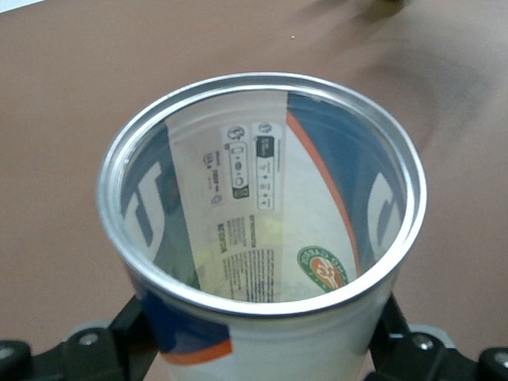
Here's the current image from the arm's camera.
Euclidean distance to the can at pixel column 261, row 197 from fingertips (m)	0.048
